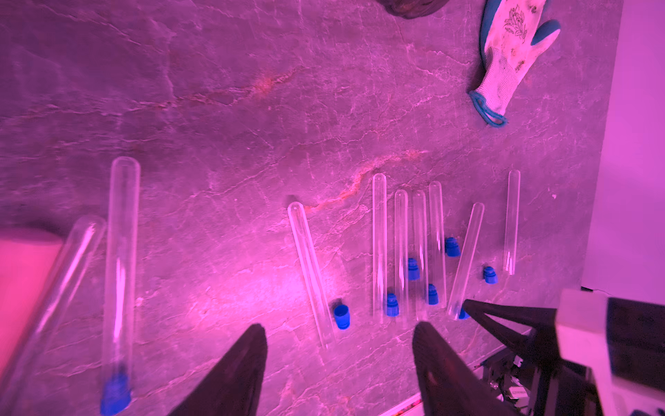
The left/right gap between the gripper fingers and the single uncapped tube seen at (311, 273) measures 0.022 m to the left.
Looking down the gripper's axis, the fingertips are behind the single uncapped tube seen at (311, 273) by 0.100 m.
